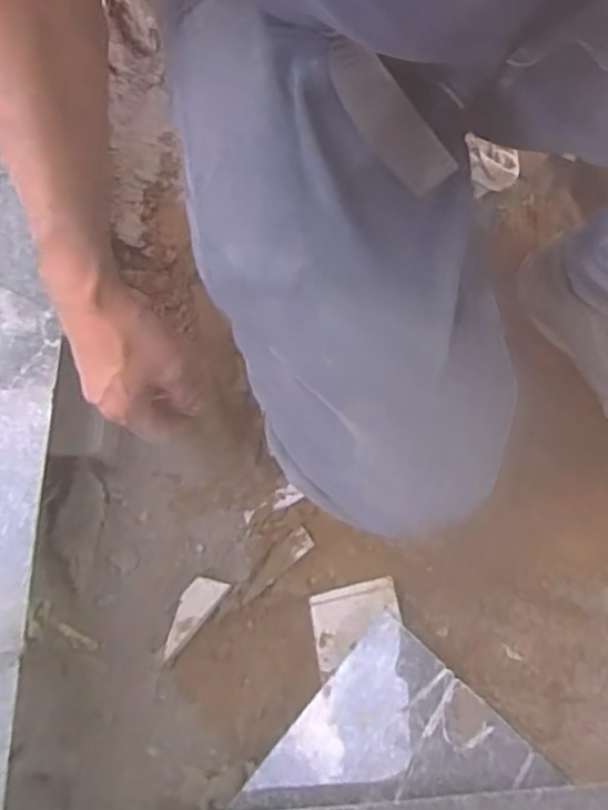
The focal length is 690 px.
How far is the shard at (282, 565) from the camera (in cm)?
62.0
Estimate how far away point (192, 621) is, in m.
0.60
